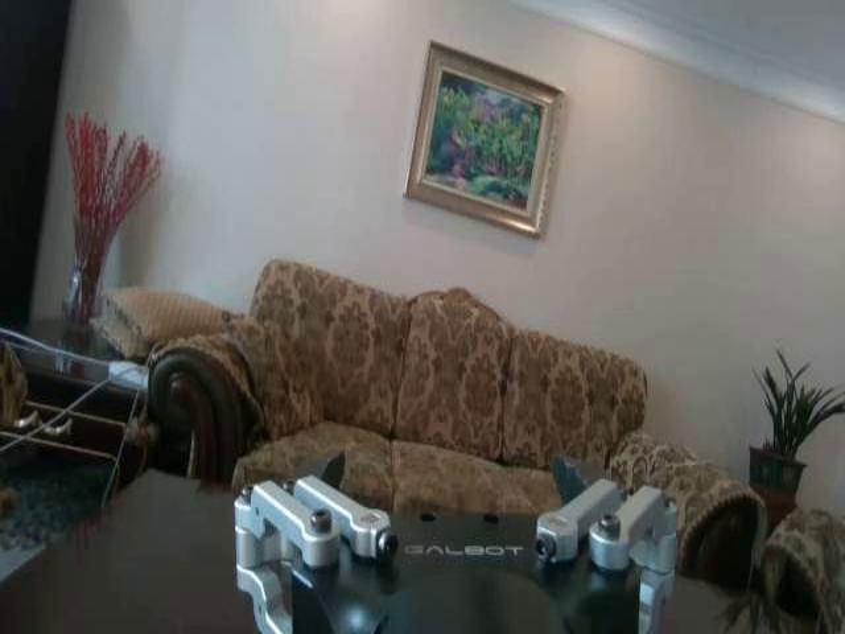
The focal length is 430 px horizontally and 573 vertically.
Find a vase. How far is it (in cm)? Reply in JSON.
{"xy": [81, 299], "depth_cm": 197.0}
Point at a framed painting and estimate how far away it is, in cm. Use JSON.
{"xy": [483, 139], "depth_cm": 238.7}
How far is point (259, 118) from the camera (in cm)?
225.4
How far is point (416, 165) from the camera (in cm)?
235.0
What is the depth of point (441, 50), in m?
2.33
